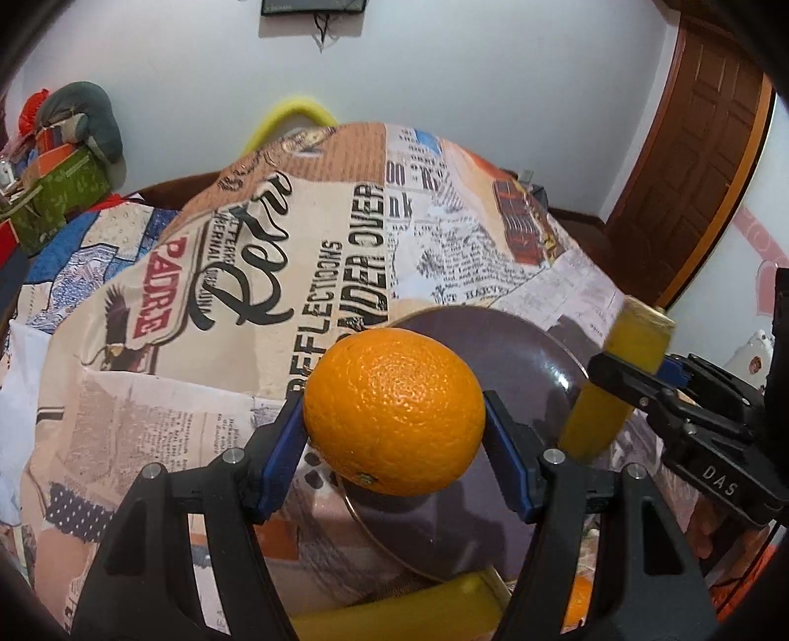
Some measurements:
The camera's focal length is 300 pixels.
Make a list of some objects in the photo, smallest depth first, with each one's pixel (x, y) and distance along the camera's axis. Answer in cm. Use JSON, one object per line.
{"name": "dark purple plate", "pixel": [466, 526], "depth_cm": 14.0}
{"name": "yellow curved tube", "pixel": [308, 107], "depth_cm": 99.9}

